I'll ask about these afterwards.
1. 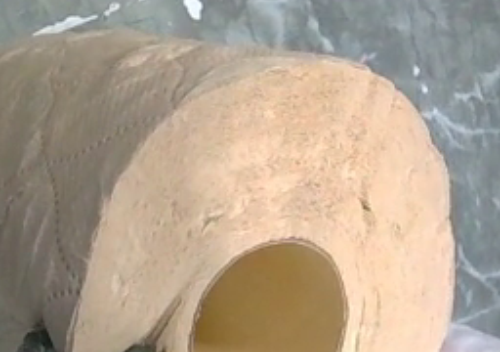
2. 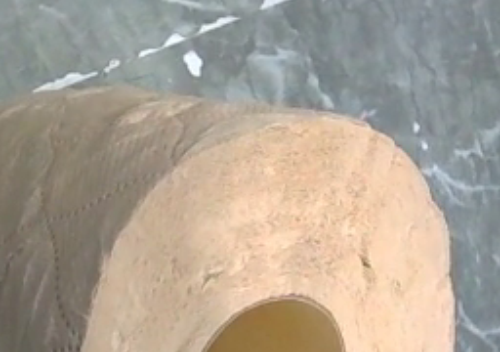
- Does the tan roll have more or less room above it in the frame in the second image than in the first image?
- More.
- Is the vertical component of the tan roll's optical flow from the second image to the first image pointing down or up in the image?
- Up.
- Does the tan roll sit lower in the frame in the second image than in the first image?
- Yes.
